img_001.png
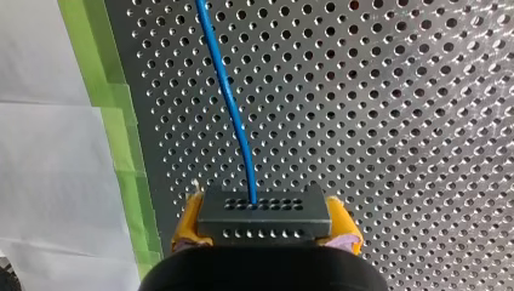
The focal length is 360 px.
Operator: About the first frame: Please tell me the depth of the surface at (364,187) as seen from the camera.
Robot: 15.7 inches.
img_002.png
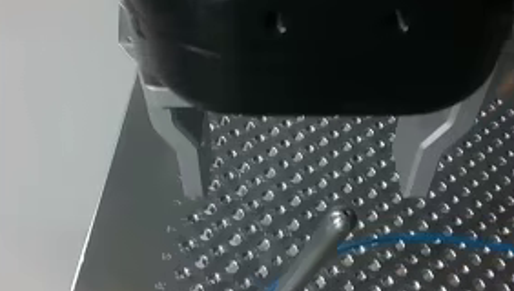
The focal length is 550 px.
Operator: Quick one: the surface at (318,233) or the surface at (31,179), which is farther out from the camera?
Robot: The surface at (31,179).
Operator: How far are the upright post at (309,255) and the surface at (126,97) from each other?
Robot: 9.4 inches.
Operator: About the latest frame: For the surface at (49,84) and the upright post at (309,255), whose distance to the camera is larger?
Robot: The surface at (49,84).
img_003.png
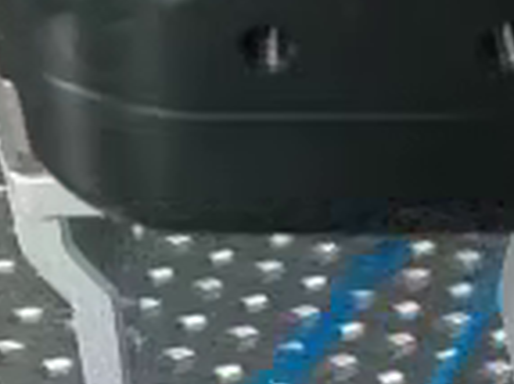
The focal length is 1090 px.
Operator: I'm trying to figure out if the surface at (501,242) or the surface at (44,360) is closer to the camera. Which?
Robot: The surface at (44,360).
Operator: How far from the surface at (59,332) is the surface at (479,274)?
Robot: 5.0 inches.
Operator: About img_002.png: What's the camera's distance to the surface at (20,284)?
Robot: 12.9 inches.
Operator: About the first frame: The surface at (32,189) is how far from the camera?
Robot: 20.0 inches.
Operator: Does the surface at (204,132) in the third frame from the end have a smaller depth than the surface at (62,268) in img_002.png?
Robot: No.
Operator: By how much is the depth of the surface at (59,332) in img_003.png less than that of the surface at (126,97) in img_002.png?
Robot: 5.5 inches.
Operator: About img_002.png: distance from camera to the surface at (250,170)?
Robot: 16.0 inches.
